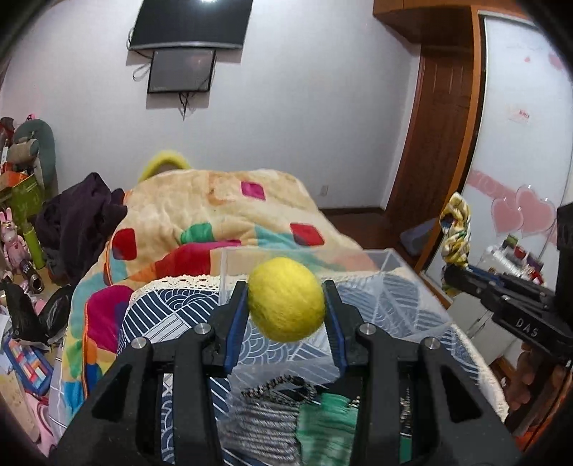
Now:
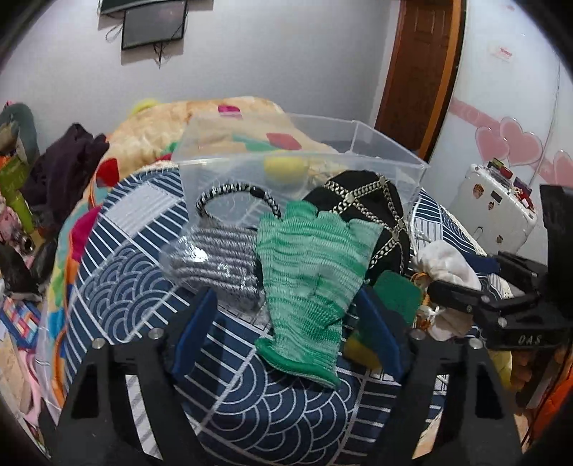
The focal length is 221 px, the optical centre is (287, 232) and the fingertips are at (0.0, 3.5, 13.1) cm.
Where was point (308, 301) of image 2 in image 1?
out of view
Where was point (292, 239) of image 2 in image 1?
[329, 431]
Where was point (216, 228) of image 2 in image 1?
[260, 408]
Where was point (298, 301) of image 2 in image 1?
out of view
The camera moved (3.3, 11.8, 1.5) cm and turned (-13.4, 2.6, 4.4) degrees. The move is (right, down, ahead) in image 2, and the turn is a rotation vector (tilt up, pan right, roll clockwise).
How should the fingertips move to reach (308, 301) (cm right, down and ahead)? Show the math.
Same point in image 1: out of view, so can't triangulate
Depth by eye ≈ 11.2 cm
Right of the camera ≈ 1.1 cm
Down from the camera ≈ 3.7 cm
Offset = (right, down, depth) − fingertips = (1.1, 3.7, 11.2) − (0.0, 3.5, 13.1) = (1.1, 0.2, -1.9) cm
Would the fingertips close on that exact spot? yes
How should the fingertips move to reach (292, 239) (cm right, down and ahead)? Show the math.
Same point in image 1: (329, 431)
Lens distortion: too large to triangulate
Depth by eye ≈ 13.5 cm
Right of the camera = (x − centre x) × depth ÷ focal length = (292 − 287) × 13.5 ÷ 221 = 0.3 cm
Down from the camera = (y − centre y) × depth ÷ focal length = (239 − 232) × 13.5 ÷ 221 = 0.4 cm
Offset = (right, down, depth) − fingertips = (0.3, 0.4, 13.5) − (0.0, 3.5, 13.1) = (0.3, -3.1, 0.4) cm
Would the fingertips close on that exact spot? no
